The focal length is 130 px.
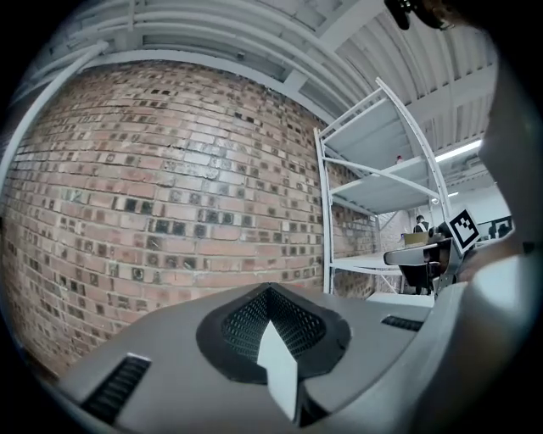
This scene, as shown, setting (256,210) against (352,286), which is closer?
(256,210)

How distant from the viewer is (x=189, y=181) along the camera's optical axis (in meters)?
0.460

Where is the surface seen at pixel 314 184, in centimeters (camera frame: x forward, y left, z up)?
(80.4, -28.5, 20.5)

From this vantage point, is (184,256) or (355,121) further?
(355,121)

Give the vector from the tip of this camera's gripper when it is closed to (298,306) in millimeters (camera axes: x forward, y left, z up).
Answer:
(-46, -8, 1)

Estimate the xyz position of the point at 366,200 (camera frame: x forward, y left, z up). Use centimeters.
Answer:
(83.1, -72.2, 11.5)

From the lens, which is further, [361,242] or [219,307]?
[361,242]

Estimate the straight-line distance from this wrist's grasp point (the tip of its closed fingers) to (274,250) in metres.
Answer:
0.484

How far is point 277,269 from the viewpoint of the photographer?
1.870 ft

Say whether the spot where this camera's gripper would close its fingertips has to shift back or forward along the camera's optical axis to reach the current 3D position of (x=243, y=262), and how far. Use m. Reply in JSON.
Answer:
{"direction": "forward", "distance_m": 0.396}

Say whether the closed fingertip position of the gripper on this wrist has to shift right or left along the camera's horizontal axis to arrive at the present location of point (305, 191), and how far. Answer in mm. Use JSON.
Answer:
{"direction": "right", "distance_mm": 204}

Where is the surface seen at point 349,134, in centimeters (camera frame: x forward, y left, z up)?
(73.9, -55.5, 57.8)

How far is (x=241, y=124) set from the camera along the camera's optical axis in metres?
0.625

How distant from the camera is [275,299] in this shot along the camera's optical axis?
0.086 m

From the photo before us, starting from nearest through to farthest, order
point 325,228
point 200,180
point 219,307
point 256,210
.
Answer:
point 219,307 < point 200,180 < point 256,210 < point 325,228

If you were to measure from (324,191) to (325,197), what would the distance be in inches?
1.55

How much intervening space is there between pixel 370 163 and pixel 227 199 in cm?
130.3

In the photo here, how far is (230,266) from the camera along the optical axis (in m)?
0.478

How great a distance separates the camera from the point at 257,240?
1.814 feet

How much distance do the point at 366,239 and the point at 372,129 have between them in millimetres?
962

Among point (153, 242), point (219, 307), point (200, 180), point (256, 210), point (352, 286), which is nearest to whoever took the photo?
point (219, 307)

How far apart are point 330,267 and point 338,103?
203.1 cm

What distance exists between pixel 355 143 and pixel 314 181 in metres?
0.500

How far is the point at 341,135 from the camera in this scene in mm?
759

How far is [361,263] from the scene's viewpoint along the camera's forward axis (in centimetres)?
54.9

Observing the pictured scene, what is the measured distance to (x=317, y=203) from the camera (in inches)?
30.91

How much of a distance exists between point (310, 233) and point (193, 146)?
739 millimetres
